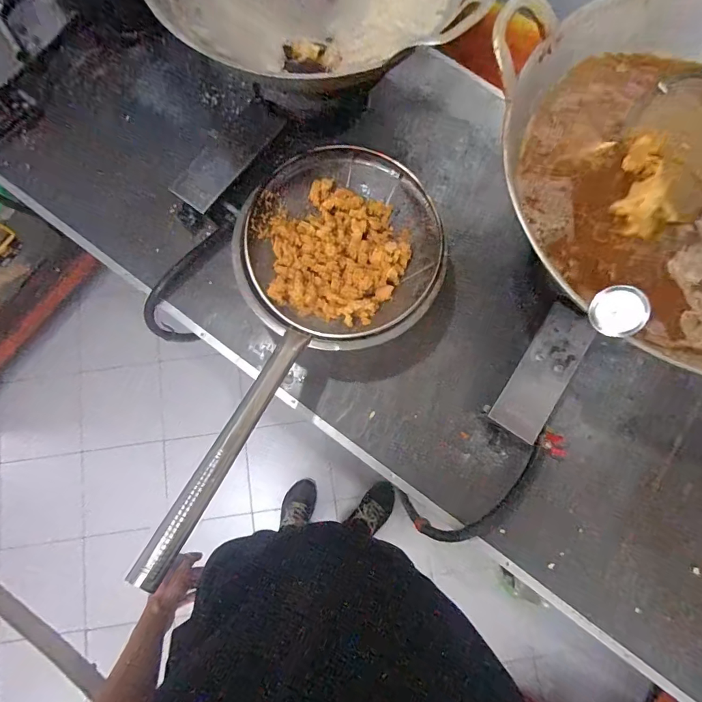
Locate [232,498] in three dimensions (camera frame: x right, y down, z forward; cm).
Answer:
(-42.2, 52.8, 141.0)

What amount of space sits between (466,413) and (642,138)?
0.466 meters

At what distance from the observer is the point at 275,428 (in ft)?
4.784

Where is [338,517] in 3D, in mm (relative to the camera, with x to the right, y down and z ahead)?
(-44, 591, 1402)

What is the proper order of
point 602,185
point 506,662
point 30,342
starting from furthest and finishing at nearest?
point 30,342, point 506,662, point 602,185

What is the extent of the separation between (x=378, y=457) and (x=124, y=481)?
1391 millimetres

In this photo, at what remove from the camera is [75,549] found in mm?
1491

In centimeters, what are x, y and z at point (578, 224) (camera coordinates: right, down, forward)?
(30.0, -16.6, 54.5)

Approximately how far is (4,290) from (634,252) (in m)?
1.718

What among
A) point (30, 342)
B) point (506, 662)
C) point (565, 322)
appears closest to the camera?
point (565, 322)

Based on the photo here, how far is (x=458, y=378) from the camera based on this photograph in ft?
2.419

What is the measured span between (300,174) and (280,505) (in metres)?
1.159

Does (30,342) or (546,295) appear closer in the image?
(546,295)

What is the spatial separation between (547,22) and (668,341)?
0.430m

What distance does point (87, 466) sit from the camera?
1.577m

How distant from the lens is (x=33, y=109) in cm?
76.2

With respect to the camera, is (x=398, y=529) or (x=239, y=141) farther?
(x=398, y=529)

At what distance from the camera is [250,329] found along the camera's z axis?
73.9 cm

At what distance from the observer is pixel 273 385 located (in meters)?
0.551

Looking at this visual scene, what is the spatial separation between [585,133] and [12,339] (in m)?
1.826

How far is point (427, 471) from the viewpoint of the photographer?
0.701 metres

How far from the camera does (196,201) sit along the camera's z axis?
2.386 feet

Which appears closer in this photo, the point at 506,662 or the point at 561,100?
the point at 561,100
